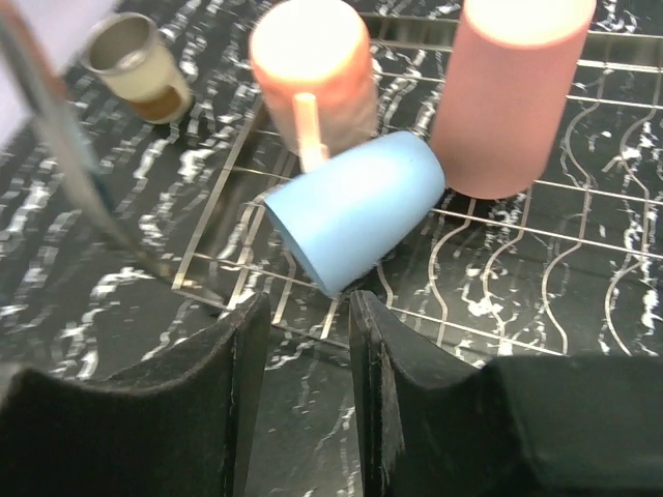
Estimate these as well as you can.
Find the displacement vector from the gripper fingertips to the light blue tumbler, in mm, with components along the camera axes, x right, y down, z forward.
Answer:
14, -38, 83
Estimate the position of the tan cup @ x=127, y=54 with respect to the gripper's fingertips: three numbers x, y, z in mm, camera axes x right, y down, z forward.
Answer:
-205, -223, 271
